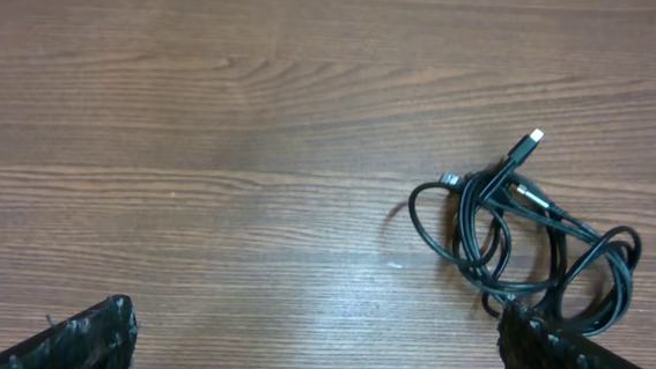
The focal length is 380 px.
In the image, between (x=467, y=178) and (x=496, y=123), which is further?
(x=496, y=123)

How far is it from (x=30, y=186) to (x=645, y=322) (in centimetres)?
52.4

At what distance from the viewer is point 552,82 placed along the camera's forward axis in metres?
0.393

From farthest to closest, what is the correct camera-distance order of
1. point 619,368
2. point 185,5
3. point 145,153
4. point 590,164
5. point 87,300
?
point 185,5 → point 590,164 → point 145,153 → point 87,300 → point 619,368

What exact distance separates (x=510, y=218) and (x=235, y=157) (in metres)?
0.250

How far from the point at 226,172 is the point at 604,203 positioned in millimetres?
346

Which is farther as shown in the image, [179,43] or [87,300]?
[179,43]

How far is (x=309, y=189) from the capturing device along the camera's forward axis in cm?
32.9

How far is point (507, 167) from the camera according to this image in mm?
313

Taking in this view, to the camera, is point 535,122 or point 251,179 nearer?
point 251,179

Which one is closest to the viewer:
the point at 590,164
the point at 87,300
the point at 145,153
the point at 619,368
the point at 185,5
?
the point at 619,368

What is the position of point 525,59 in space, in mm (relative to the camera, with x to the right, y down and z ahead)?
(211, -134, 402)

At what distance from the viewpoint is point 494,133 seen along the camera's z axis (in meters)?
0.364

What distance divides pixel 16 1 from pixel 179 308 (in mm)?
365

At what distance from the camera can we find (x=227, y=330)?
0.283m

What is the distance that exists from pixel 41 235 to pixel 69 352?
0.293 meters

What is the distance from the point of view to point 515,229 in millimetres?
330

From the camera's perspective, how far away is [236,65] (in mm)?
372

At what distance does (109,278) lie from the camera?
0.951 feet

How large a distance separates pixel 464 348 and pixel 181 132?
0.301m

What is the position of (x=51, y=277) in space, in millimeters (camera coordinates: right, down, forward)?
(-215, 72, 287)

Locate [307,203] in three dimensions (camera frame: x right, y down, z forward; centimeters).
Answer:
(-1.8, 1.6, 32.4)

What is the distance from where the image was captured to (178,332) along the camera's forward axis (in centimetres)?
27.9
